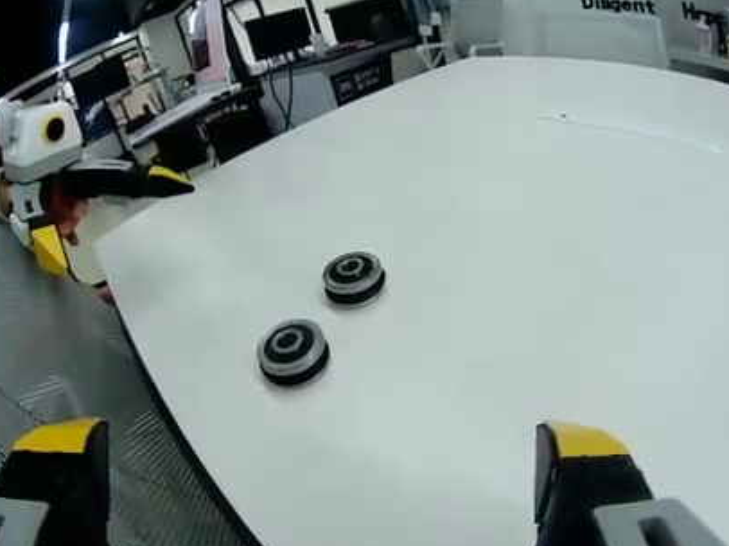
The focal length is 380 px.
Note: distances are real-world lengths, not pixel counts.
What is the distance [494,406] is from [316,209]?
28.2 cm

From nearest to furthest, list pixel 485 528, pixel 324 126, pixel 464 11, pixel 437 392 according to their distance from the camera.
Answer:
pixel 485 528
pixel 437 392
pixel 324 126
pixel 464 11

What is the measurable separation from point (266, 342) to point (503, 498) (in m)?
0.162

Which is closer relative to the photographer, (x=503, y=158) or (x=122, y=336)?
(x=122, y=336)

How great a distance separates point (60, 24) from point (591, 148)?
5.026 m

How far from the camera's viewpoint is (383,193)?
0.395 meters

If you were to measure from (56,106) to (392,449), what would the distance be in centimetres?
37.0

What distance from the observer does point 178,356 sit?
0.256 meters

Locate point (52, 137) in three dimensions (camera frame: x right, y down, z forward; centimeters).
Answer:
(-26.7, -11.7, 23.2)

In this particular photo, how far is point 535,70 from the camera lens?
77.2 centimetres

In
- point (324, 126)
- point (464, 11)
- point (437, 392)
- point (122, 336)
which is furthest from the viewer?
point (464, 11)

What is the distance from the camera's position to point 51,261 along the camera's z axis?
198 millimetres

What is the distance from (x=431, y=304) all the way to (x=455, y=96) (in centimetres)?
57.7

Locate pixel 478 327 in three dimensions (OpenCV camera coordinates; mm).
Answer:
(70, 34, 225)

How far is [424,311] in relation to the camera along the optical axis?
0.809 feet

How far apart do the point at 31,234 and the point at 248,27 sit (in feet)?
8.273

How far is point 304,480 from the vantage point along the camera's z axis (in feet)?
0.548

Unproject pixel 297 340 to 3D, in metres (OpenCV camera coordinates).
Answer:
(-0.039, 0.040, 0.220)

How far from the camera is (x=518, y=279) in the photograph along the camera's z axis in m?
0.249

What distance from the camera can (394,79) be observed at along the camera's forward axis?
223.7 cm

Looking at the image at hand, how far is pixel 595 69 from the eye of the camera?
0.724 m

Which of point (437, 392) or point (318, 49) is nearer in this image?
point (437, 392)

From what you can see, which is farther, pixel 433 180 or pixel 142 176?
pixel 433 180
